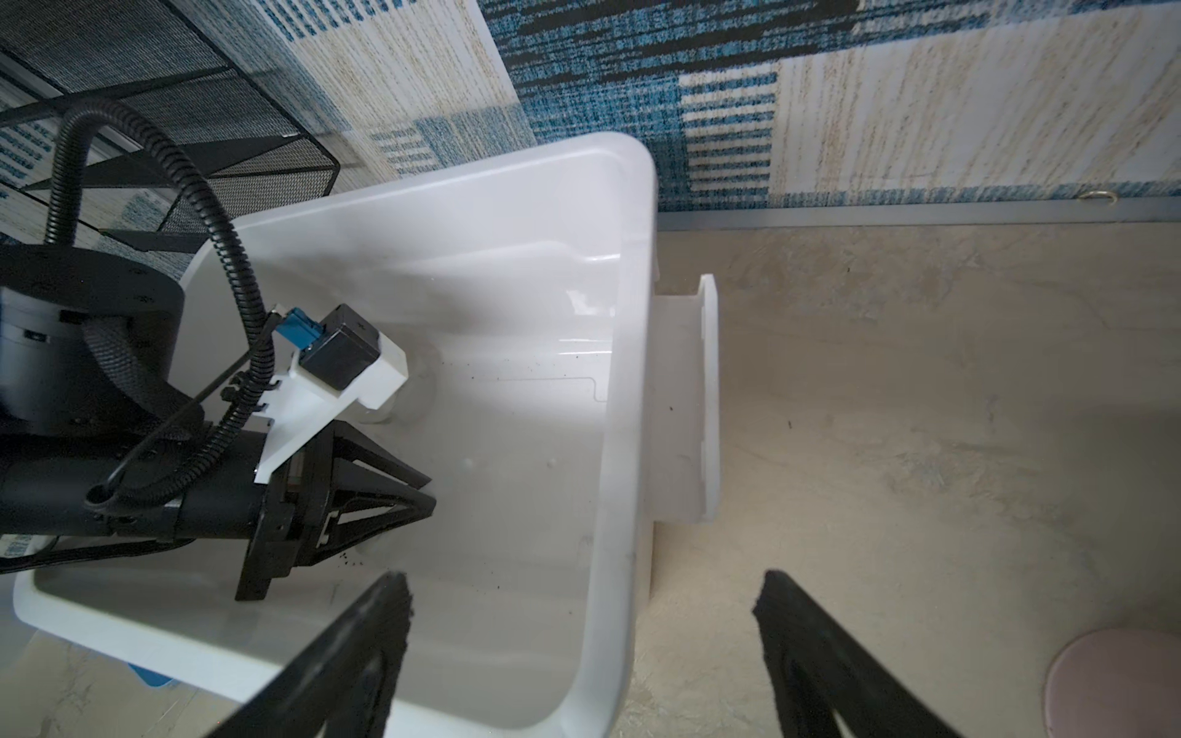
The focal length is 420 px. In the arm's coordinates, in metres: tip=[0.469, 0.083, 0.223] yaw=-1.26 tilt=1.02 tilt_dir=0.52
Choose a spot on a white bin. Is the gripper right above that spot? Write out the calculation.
White bin: pixel (555, 411)
Going straight down, the gripper lands at: (615, 604)
Gap right in the image ≈ -0.086 m
Gap up in the image ≈ 0.136 m
Image right, in the arm's axes = (cos(yaw), sin(yaw)) = (cos(-1.26), sin(-1.26)) = (0.306, -0.952)
Image up, in the arm's axes = (-sin(yaw), cos(yaw)) = (0.952, 0.306)
Move = gap right · image right + gap up · image up = -0.086 · (0.306, -0.952) + 0.136 · (0.952, 0.306) = (0.103, 0.123) m
Goal = tip + move = (0.469, 0.083) + (0.103, 0.123) = (0.572, 0.206) m
Length of the move = √(0.103² + 0.123²) = 0.160 m
Lined up (within 0.02 m)? 0.160 ≥ 0.02, so no
